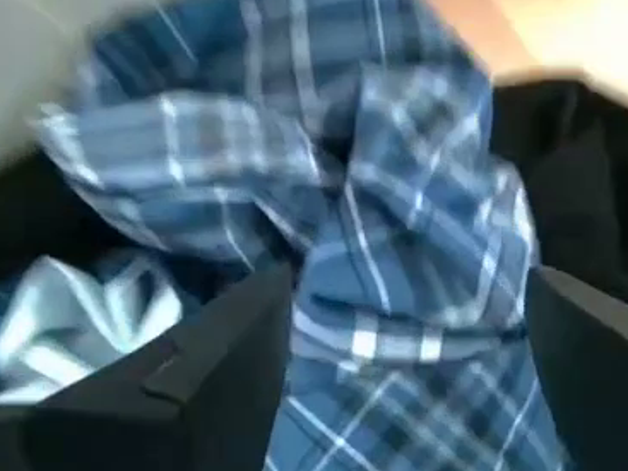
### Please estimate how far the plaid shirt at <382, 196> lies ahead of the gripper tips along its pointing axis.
0.05m.

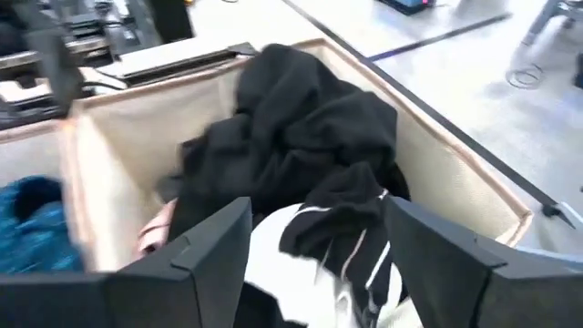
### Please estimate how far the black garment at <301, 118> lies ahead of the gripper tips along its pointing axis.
0.13m.

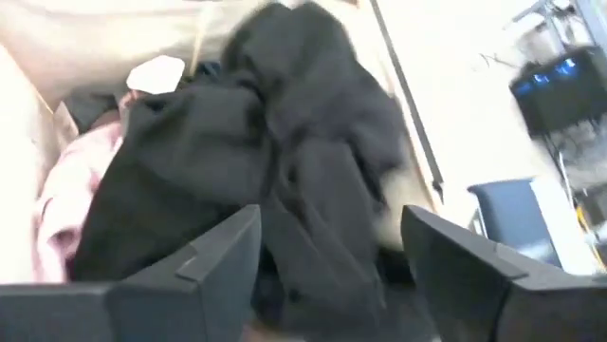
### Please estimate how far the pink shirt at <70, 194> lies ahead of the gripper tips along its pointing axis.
0.10m.

